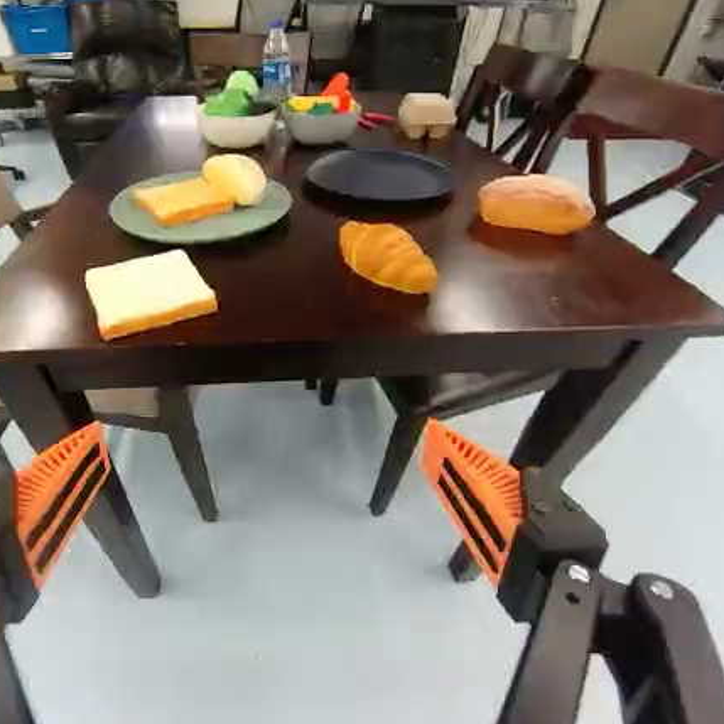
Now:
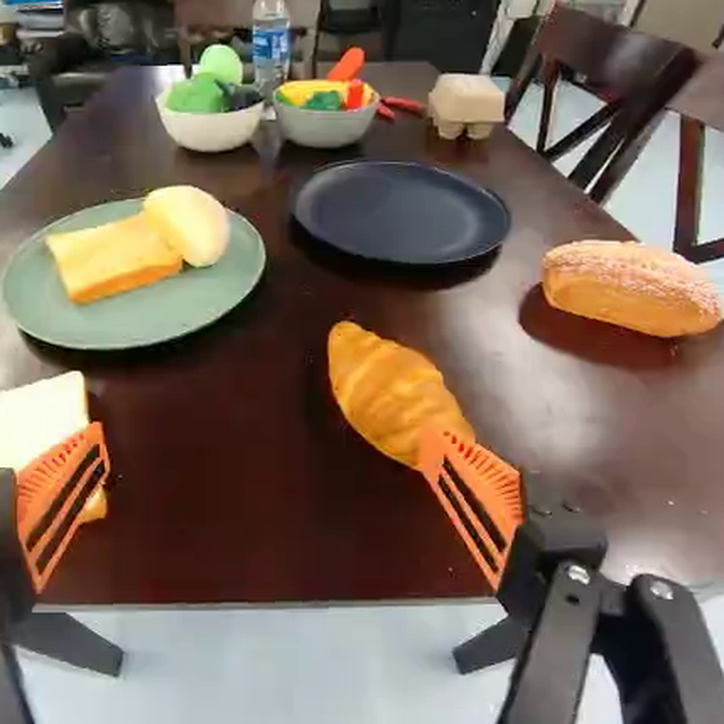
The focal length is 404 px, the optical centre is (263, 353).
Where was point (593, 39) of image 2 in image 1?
[518, 64]
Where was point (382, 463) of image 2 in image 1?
[378, 289]
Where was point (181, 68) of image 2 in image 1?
[194, 98]
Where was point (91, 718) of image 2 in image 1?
[135, 631]
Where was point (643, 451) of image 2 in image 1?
[539, 281]
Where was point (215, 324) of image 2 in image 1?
[263, 231]
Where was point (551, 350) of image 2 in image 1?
[487, 247]
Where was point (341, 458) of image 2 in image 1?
[353, 288]
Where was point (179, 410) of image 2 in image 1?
[247, 272]
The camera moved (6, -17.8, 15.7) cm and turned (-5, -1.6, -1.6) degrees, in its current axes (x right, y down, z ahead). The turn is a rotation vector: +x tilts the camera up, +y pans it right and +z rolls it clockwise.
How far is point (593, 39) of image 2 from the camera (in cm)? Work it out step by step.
Same point in image 1: (518, 64)
Lens distortion: too large to triangulate
Estimated depth: about 67.8 cm
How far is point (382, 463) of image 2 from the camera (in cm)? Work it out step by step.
Same point in image 1: (378, 289)
Lens distortion: small
With the camera's turn undone = (378, 289) rotated by (5, 1.6, 1.6) degrees = (395, 255)
Parallax in y = 255 - 463 = -208 px
Pixels from centre = 255 - 353 = -98 px
Depth = (focal length * move down - pixels from centre * move ahead) / parallax = (404 * (-17.8) - (-98) * 15.7) / (-208) = (-7191.2 - (-1538.6)) / (-208) = -5652.6 / (-208) = 27.2 cm
